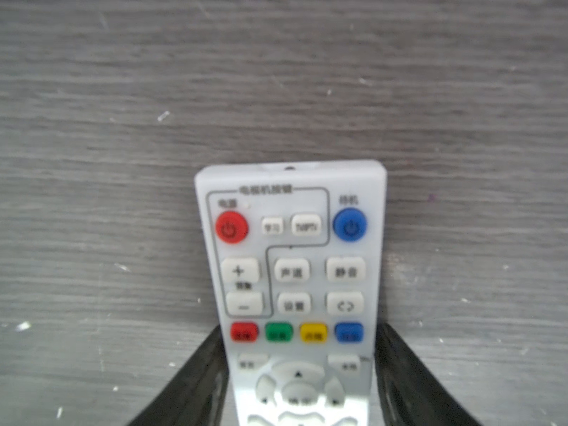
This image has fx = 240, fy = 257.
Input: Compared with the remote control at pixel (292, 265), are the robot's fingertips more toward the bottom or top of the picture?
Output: The robot's fingertips are closer to the bottom edge than the remote control at pixel (292, 265).
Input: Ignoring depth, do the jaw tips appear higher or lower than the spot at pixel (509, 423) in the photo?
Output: The jaw tips are higher in the photo.
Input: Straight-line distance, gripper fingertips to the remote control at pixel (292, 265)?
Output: Measured at the fingertips, my distance to the remote control at pixel (292, 265) is 0.04 m.
